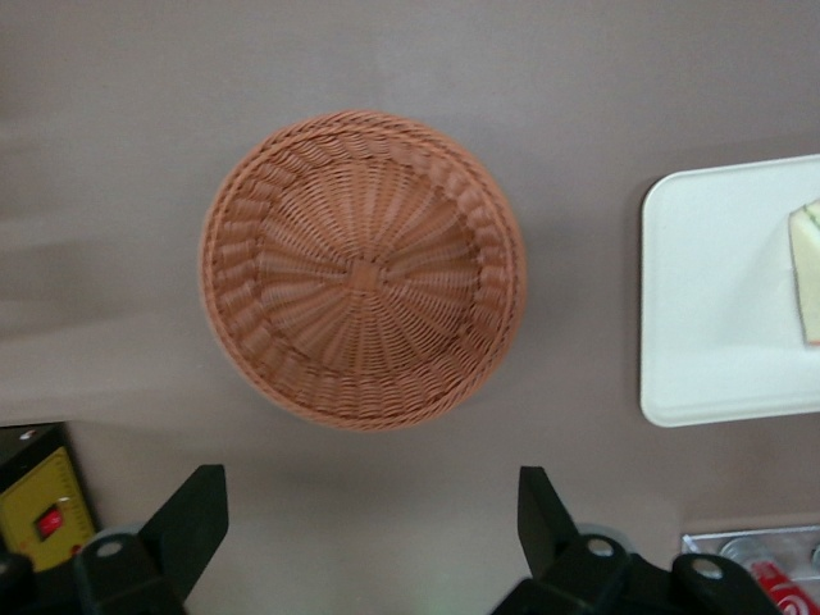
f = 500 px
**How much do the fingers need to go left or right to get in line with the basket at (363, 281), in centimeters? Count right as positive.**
-3.5

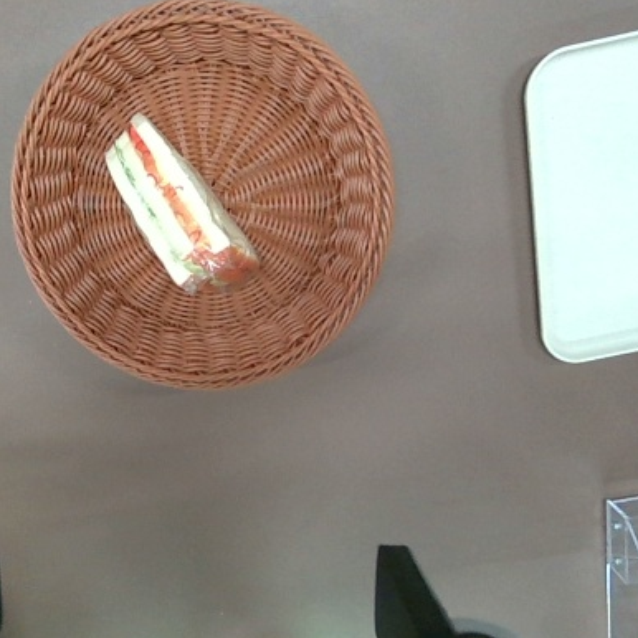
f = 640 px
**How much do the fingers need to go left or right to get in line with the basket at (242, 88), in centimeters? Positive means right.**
1.5

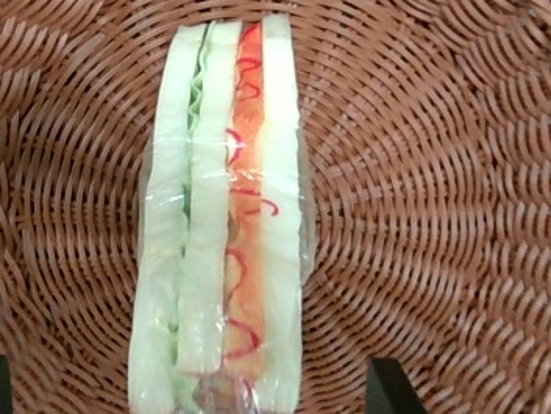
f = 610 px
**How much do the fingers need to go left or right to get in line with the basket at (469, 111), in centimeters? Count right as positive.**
11.3

